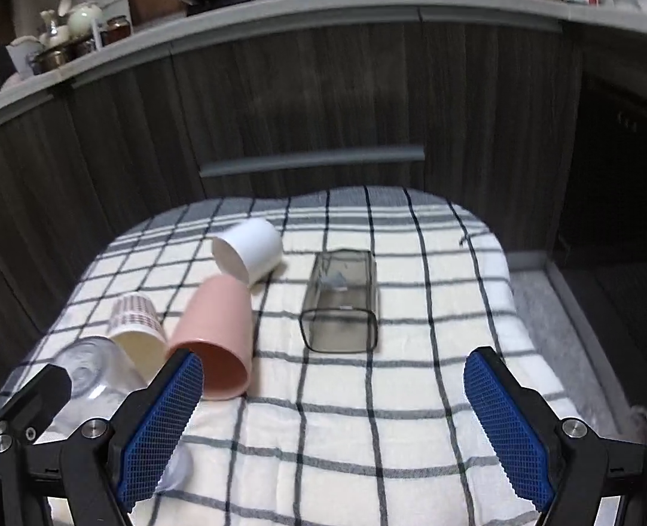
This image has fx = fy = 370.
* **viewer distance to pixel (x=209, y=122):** 83.8 cm
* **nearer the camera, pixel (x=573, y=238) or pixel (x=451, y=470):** Pixel (x=451, y=470)
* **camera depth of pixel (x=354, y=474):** 23.2 cm
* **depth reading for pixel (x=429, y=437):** 24.8 cm
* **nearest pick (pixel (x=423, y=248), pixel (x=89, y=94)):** Pixel (x=423, y=248)
